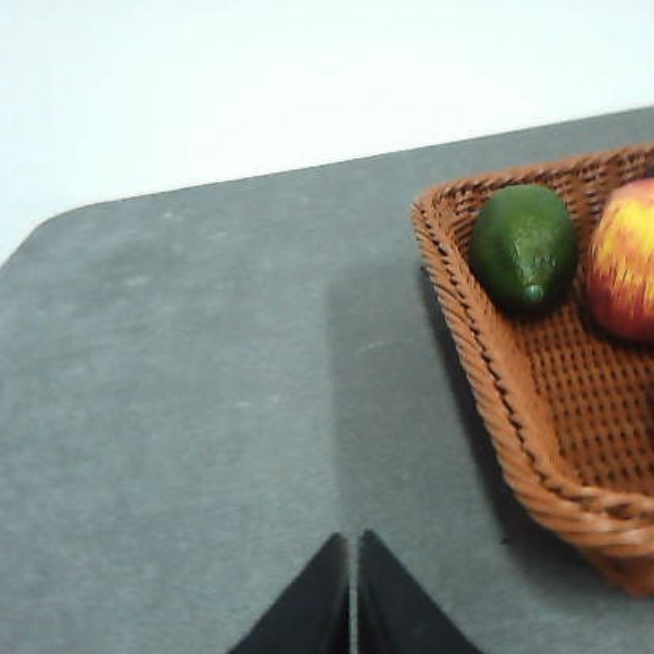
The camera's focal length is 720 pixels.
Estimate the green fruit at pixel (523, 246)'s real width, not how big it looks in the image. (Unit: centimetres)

5.3 cm

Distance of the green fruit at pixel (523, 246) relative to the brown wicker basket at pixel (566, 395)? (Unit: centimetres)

8.1 cm

